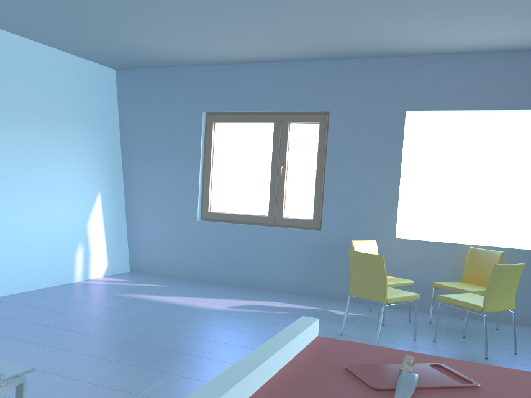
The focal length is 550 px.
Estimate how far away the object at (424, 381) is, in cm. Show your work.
Edges: (345, 367), (480, 384)
Physical size: about 31.2 cm
Size in pixels = sqrt((480 - 345)^2 + (384 - 367)^2) = 136 px
Distance = focal length * physical size / size in pixels = 550 * 31.2 / 136 = 126.2 cm
